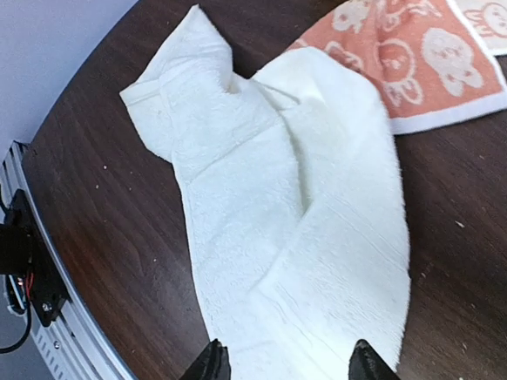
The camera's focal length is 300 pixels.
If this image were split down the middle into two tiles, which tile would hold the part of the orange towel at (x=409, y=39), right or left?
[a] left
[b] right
b
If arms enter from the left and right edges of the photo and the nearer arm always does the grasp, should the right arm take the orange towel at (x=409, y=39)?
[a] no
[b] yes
b
